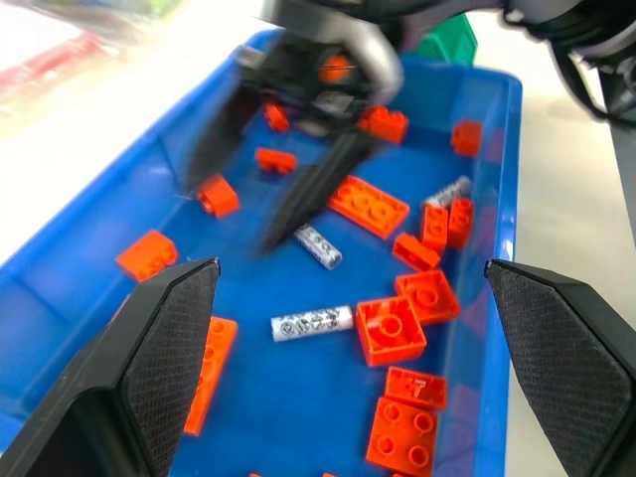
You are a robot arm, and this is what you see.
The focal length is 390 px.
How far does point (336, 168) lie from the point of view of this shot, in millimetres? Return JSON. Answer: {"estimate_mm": 200}
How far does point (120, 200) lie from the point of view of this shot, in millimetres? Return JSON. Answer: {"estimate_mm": 235}
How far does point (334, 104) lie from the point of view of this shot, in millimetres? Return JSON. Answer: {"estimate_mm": 191}
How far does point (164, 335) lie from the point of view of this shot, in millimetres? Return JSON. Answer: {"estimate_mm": 69}
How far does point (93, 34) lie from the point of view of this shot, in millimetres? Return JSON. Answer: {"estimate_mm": 469}
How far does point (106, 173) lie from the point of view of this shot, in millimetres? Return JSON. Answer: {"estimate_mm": 226}
